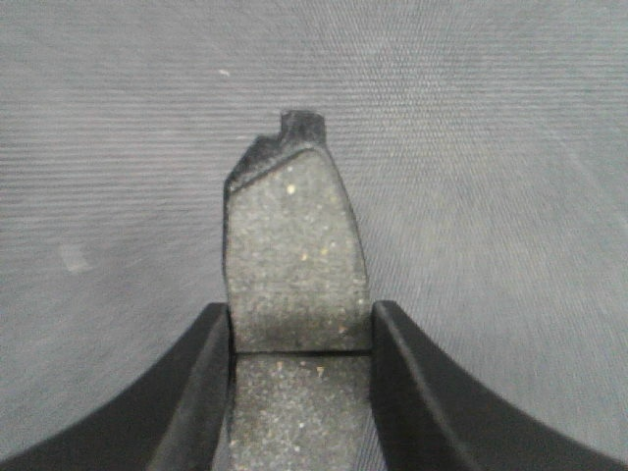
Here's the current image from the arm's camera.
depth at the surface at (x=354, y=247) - 11 cm
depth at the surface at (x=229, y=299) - 11 cm
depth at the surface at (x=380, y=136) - 19 cm
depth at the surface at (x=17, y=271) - 17 cm
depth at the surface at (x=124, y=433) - 7 cm
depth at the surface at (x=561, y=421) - 19 cm
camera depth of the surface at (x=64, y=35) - 18 cm
